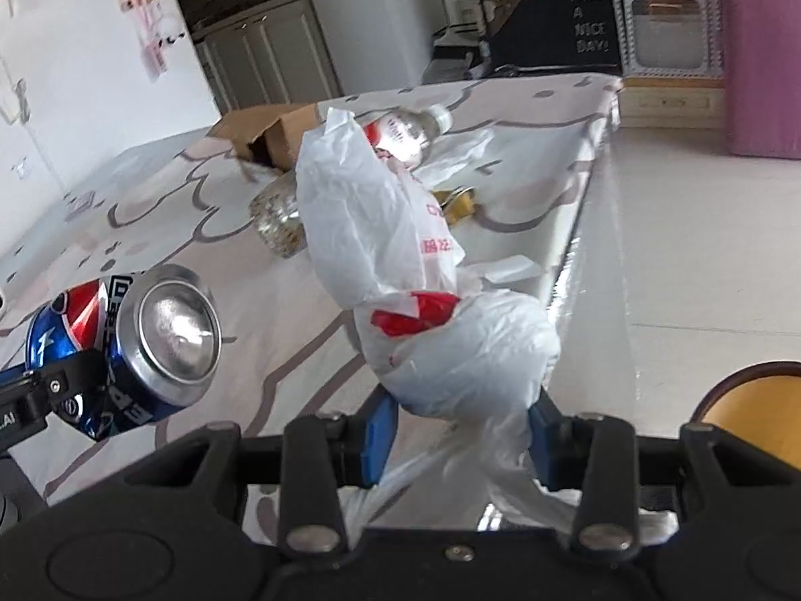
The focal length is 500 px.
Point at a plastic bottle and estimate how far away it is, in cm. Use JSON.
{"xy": [402, 134], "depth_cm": 44.2}
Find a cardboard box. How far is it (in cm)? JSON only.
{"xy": [264, 134], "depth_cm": 52.2}
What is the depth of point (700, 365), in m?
1.103
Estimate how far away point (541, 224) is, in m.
0.361
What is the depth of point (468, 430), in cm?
12.5
